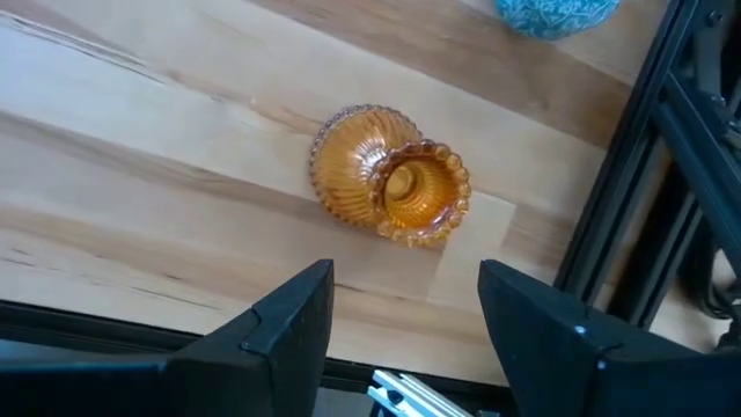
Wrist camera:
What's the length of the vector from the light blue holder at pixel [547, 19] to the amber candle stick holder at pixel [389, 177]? 12.7 centimetres
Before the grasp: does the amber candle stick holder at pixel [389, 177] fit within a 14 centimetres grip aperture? yes
